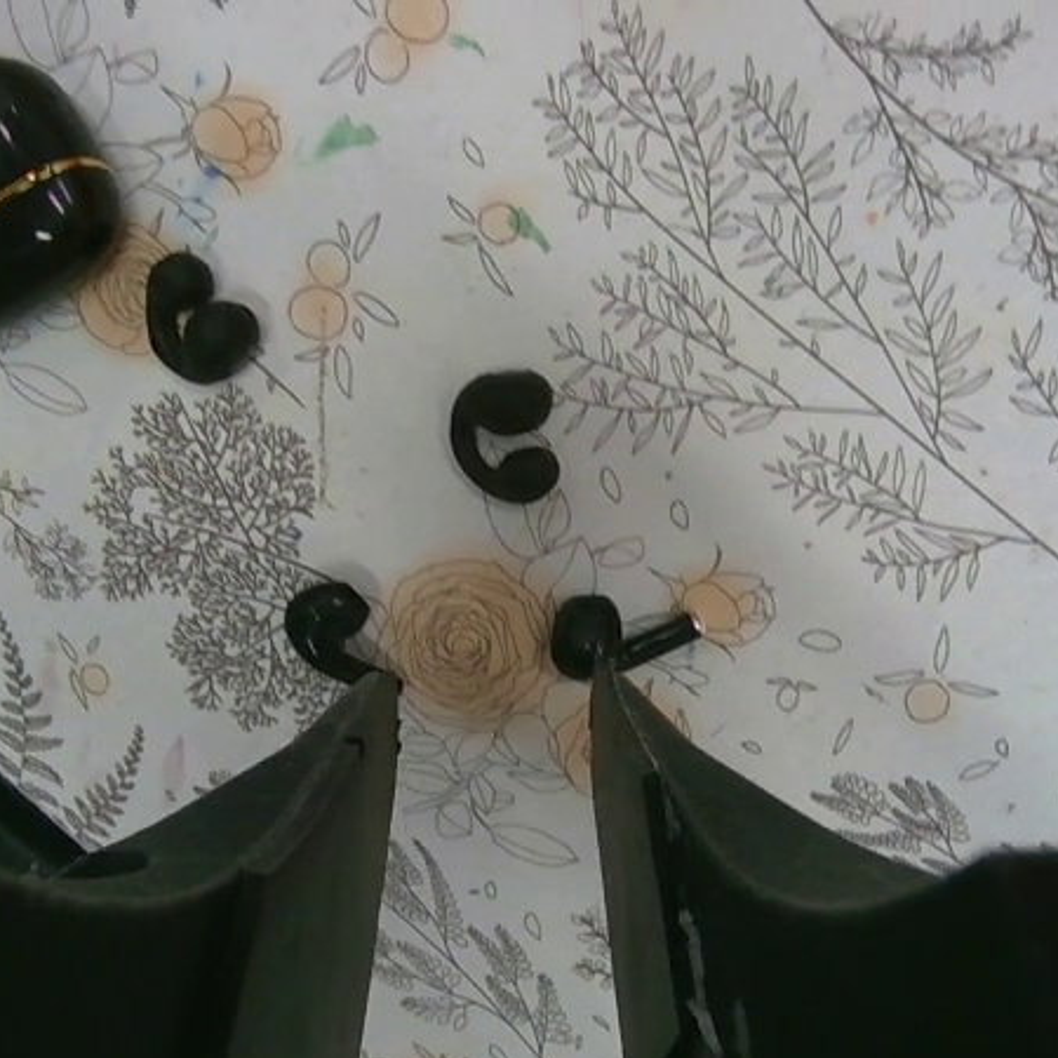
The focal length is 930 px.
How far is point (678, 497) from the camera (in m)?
0.191
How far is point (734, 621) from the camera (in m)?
0.195
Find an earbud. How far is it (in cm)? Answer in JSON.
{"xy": [504, 400], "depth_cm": 18.4}
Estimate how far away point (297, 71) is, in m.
0.185
